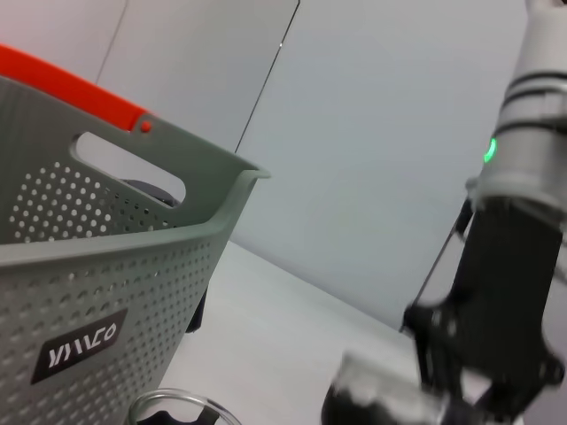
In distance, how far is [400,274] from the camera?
0.881 m

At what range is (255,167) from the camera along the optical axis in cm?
39.6

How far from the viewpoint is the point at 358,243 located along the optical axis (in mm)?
900

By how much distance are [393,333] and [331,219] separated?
0.692 feet

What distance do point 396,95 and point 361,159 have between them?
117 millimetres

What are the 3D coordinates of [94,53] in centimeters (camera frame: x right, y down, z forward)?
(-19.3, -17.2, 57.3)

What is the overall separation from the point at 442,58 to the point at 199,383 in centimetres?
64.1

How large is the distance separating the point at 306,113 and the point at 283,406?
0.560 metres

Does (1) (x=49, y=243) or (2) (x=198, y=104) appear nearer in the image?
(1) (x=49, y=243)

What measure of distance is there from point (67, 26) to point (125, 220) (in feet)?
0.709

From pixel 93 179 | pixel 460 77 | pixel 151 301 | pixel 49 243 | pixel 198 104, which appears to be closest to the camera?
pixel 49 243

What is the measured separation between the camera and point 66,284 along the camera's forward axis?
21.6cm

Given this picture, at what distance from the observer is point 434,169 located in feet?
2.820

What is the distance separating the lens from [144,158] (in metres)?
0.442

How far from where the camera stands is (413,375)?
69.5 centimetres

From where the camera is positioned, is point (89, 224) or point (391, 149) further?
point (391, 149)

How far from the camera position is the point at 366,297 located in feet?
2.949

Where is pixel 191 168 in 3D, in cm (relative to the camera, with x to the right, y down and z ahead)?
(-6.8, -3.8, 42.8)

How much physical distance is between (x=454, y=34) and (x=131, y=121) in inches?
23.46

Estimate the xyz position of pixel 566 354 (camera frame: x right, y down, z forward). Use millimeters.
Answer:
(431, 207, 813)

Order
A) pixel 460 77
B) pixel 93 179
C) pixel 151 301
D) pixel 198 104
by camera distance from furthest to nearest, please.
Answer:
pixel 198 104, pixel 460 77, pixel 93 179, pixel 151 301

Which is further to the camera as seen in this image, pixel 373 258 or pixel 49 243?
pixel 373 258

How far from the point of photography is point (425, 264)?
869 mm
